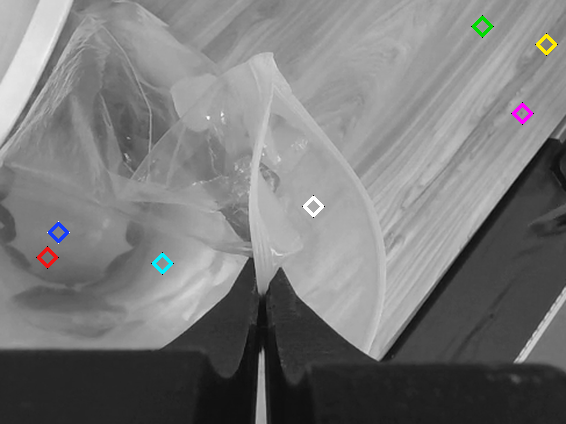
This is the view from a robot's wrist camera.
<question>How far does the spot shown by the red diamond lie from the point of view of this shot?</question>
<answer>25.2 cm.</answer>
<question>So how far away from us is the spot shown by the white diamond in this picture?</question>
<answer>34.6 cm.</answer>
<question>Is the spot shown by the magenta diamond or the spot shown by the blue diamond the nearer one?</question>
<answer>The spot shown by the blue diamond.</answer>
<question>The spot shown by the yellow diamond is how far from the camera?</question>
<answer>42.7 cm.</answer>
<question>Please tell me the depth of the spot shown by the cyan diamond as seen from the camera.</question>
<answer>25.5 cm.</answer>
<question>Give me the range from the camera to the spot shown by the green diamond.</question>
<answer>39.5 cm.</answer>
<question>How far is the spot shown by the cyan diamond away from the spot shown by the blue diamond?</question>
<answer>6.0 cm.</answer>
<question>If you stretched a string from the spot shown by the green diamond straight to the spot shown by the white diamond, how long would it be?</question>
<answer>22.3 cm.</answer>
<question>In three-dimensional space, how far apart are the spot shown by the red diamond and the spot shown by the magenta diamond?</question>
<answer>41.1 cm.</answer>
